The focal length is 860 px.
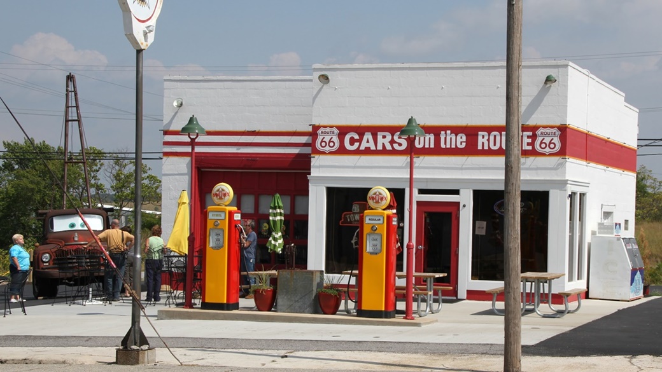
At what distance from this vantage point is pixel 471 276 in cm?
1850

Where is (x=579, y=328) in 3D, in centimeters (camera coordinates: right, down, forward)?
(400, 230, 1387)

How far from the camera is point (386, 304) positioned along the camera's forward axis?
48.0ft

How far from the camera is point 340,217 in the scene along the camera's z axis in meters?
19.2

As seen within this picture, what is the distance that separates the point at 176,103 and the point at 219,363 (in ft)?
37.8

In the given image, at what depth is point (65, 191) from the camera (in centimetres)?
966

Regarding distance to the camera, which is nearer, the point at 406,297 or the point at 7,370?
the point at 7,370

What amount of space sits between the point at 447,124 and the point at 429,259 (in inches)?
117

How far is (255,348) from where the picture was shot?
1227cm

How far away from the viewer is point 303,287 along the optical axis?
15.4 m

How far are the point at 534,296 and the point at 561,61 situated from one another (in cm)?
499

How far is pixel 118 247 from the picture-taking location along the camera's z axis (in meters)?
19.2

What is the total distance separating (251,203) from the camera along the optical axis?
21.2m

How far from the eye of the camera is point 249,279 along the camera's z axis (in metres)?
18.7

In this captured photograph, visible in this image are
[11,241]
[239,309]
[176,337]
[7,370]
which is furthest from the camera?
[11,241]

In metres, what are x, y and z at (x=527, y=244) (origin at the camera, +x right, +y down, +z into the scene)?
(4.17, 1.24, 18.28)

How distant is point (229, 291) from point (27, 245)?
3743cm

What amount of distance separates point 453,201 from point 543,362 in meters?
8.10

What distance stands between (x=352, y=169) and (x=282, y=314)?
493cm

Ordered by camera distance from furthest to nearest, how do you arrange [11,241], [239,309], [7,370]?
[11,241] > [239,309] > [7,370]

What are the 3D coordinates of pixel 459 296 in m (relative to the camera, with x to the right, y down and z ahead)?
(2.77, 2.37, 18.52)

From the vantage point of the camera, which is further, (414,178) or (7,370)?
(414,178)

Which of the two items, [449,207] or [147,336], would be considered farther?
[449,207]
